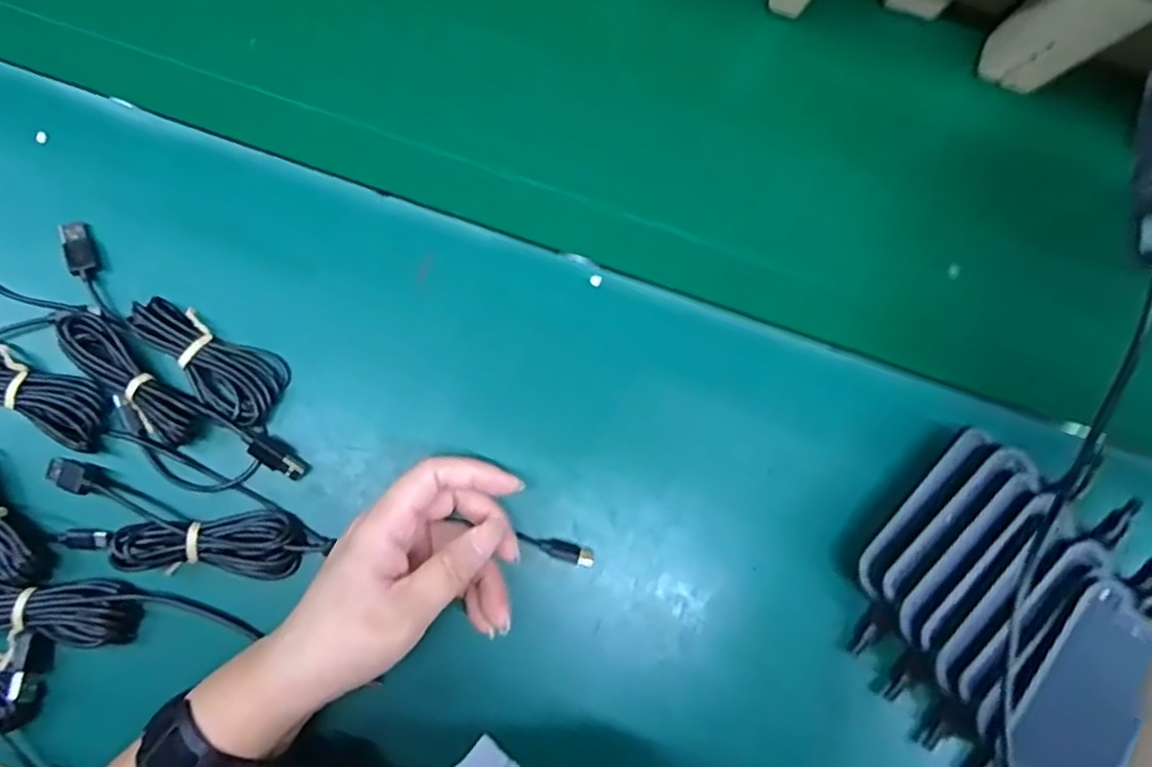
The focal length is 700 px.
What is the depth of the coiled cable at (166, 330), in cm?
38.0
